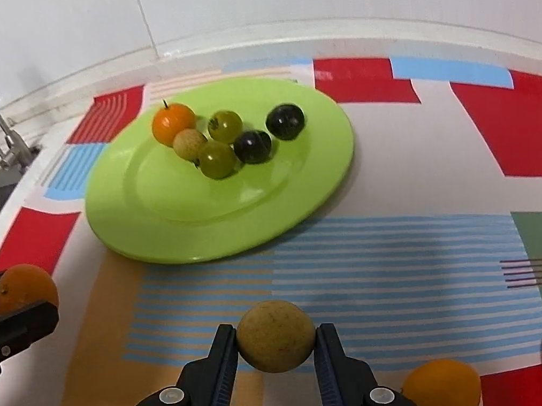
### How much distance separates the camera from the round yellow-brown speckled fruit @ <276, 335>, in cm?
10 cm

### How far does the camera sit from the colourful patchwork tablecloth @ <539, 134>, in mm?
234 mm

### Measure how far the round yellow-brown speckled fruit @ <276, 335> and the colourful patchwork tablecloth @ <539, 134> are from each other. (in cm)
32 cm

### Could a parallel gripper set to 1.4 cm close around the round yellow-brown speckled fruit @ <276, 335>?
nope

